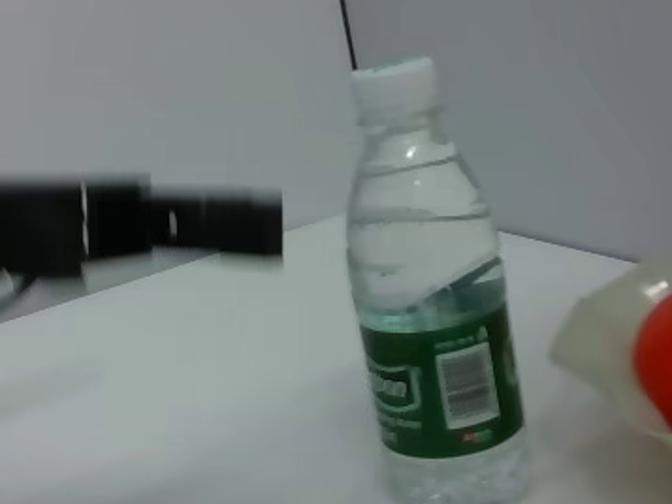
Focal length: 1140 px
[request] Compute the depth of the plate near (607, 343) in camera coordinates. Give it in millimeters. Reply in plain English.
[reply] The camera is 482 mm from the plate near (607, 343).
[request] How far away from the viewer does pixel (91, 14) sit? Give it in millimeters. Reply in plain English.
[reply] About 835 mm from the camera.
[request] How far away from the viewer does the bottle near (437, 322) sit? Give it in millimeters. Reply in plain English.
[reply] Somewhere near 427 mm.
